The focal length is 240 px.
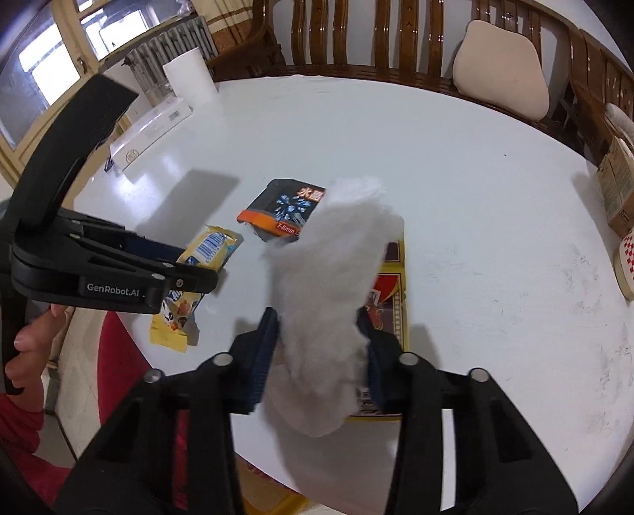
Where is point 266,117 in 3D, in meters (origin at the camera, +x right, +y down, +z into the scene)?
(-0.071, -0.189, 0.295)

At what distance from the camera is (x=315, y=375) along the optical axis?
98 mm

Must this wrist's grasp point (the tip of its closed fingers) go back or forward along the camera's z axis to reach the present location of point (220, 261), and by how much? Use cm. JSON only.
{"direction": "forward", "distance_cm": 4.0}

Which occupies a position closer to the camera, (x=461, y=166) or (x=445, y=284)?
(x=445, y=284)

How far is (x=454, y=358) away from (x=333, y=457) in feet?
0.306

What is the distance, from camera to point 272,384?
0.340 feet

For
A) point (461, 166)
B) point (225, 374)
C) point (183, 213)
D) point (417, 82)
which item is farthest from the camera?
point (417, 82)

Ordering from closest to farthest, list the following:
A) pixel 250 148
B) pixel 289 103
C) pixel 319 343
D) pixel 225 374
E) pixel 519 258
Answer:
pixel 225 374
pixel 319 343
pixel 519 258
pixel 250 148
pixel 289 103

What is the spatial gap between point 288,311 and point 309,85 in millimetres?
379

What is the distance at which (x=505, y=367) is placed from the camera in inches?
4.24

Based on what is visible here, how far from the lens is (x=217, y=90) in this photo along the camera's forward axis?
1.396 feet

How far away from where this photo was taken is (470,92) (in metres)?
0.614

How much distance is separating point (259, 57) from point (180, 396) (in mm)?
1462

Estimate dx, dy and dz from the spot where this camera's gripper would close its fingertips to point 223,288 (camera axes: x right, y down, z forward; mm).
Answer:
(-72, -11, 44)

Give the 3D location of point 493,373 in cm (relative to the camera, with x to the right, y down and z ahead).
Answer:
(10.9, 7.4, 10.9)

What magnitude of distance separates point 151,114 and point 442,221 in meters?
0.549

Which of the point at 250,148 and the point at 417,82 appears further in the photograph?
the point at 417,82

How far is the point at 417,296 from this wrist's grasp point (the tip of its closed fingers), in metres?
0.065

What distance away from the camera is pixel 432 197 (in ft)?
0.592

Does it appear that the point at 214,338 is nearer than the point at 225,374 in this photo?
No

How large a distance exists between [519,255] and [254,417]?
8.68 inches

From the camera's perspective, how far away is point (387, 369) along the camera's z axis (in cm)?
7.7

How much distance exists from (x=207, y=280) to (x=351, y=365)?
0.111 m

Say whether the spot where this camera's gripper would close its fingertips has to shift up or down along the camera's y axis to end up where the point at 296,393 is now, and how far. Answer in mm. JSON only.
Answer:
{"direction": "down", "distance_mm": 27}

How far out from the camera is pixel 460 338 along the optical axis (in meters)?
0.125

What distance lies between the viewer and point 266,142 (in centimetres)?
26.0

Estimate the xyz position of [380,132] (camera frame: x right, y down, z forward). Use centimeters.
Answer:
(6.8, -13.2, 23.5)
